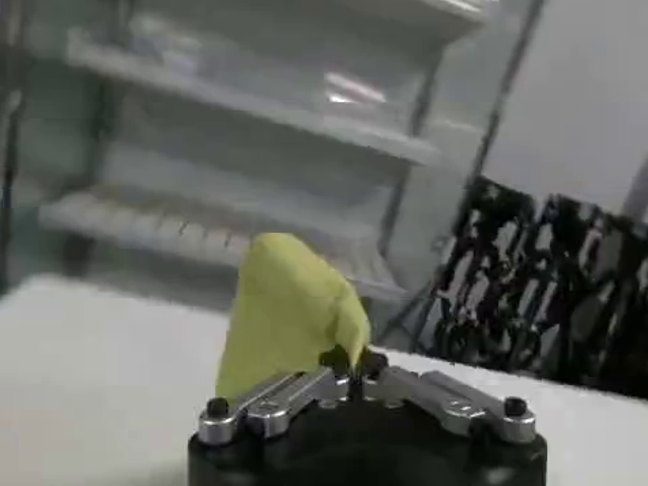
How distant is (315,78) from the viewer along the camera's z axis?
141.8 cm

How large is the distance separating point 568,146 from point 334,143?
3.294 ft

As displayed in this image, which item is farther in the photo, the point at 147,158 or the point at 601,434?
the point at 147,158

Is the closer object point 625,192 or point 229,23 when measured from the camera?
point 229,23

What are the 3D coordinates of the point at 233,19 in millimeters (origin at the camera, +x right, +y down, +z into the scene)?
(-268, -659, 1331)

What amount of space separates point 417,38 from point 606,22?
817mm

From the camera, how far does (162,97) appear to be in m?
1.333

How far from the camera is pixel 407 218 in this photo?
1305 millimetres

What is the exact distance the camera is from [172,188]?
4.615 ft

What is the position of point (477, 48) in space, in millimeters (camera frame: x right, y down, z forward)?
(387, -491, 1135)

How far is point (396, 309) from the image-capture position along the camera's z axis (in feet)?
4.011

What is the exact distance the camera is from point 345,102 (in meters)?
1.453

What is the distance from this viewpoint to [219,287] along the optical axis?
4.896ft

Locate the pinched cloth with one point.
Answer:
(286, 313)

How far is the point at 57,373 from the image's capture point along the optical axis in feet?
1.450

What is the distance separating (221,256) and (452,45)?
34.75 inches

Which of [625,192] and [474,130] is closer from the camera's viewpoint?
[474,130]

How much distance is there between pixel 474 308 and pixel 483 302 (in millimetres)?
64
